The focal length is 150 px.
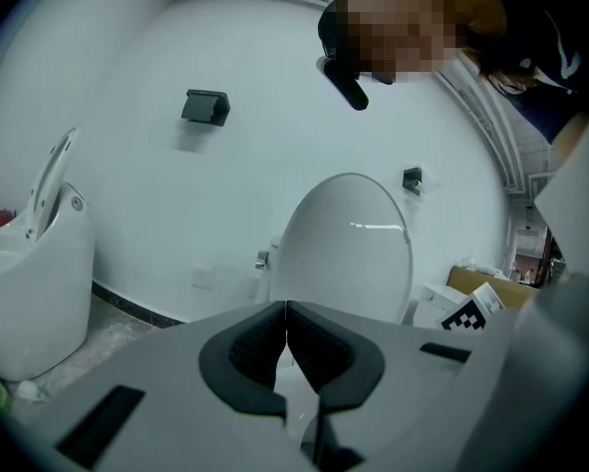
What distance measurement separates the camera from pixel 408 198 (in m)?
0.805

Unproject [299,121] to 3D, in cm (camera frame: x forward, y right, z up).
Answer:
(61.0, 3.0, 54.6)

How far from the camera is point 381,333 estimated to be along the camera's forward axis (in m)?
0.062

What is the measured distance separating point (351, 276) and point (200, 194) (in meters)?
0.630

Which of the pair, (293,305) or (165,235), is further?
(165,235)

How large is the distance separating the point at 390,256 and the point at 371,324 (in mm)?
351

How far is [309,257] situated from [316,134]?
0.626 meters

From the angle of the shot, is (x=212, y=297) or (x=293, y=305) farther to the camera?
(x=212, y=297)

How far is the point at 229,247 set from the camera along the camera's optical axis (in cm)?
60.1

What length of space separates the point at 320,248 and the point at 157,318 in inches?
34.51

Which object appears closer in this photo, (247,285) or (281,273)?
(281,273)

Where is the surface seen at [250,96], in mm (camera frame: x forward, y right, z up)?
(544, -204, 675)

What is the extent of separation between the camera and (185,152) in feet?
1.696

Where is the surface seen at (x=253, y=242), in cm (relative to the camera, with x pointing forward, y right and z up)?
(62.0, -17.2, -3.0)

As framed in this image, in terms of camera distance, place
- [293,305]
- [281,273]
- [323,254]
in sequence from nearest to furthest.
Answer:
[293,305], [281,273], [323,254]

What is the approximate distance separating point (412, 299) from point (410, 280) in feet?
2.689

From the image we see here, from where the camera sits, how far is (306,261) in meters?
0.309

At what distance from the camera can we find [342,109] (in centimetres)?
65.0

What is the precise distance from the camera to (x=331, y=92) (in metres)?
0.625

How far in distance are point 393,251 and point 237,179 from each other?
2.006 feet

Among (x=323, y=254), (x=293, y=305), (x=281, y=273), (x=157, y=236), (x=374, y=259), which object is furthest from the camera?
(x=157, y=236)

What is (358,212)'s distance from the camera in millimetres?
347

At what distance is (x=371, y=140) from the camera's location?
2.314ft
